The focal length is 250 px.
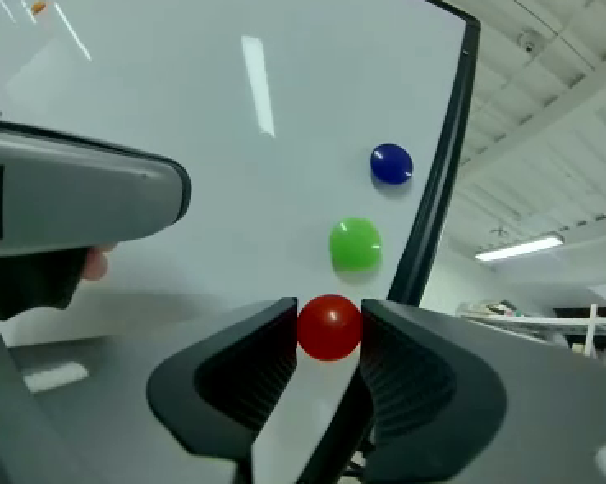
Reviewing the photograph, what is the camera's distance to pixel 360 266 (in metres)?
0.14

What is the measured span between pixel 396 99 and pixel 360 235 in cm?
11.8

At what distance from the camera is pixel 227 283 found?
13.8 centimetres

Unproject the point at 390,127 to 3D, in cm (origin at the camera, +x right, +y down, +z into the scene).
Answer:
(6.3, -8.2, 15.9)

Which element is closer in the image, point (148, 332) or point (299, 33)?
point (148, 332)

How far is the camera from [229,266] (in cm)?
14.0

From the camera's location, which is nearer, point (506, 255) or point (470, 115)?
point (470, 115)

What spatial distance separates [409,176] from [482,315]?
363.6 cm

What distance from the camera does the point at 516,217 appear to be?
7.103 feet

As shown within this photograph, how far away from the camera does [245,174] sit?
0.15m

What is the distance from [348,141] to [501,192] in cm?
264.9

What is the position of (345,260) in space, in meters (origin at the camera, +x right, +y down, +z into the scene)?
(0.023, 0.010, 0.137)

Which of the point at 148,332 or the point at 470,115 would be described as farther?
the point at 470,115

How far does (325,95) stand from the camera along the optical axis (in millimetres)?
161

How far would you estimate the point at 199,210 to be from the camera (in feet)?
0.47

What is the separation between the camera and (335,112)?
15.9cm

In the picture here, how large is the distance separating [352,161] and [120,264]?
0.515 ft

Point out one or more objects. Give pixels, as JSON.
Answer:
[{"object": "red magnet", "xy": [332, 328]}]
